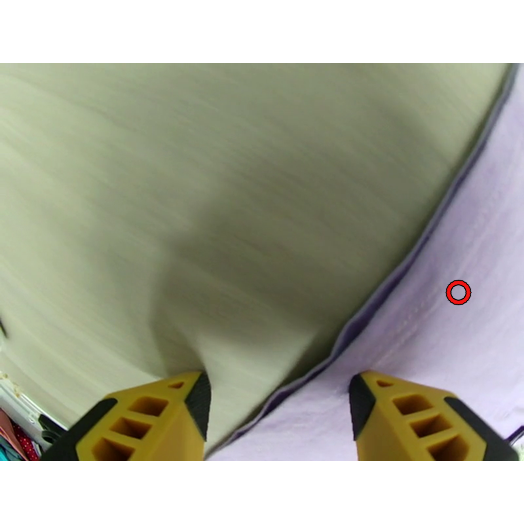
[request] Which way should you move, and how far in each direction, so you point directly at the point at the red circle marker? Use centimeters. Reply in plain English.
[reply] Just 6.0 centimetres right and 4.0 centimetres up.
